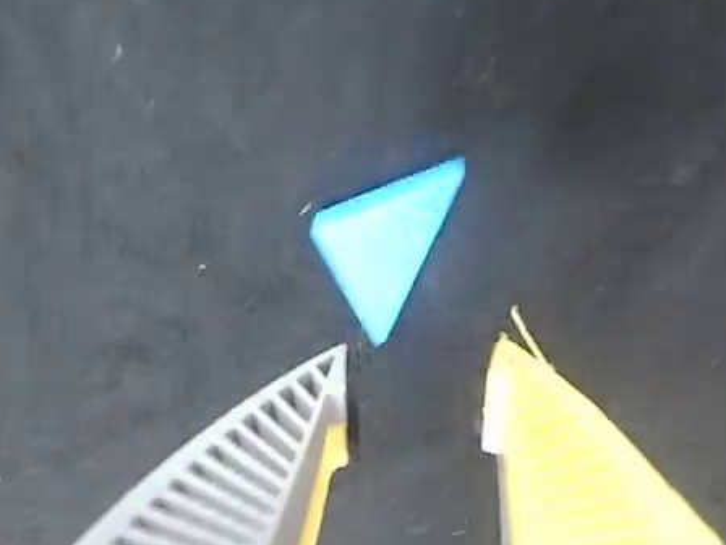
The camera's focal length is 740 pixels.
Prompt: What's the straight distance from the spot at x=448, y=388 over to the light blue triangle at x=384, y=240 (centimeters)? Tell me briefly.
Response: Roughly 5.0 centimetres.

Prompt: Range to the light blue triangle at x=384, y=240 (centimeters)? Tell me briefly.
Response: Approximately 15.5 centimetres.

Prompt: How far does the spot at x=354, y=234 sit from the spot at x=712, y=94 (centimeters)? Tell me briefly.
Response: About 7.7 centimetres.

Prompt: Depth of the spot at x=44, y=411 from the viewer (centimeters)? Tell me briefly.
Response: About 18.5 centimetres.

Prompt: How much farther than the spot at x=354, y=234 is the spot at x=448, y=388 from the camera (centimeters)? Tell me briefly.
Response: Around 3.3 centimetres deeper.

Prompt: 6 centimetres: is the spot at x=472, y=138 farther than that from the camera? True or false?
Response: True.

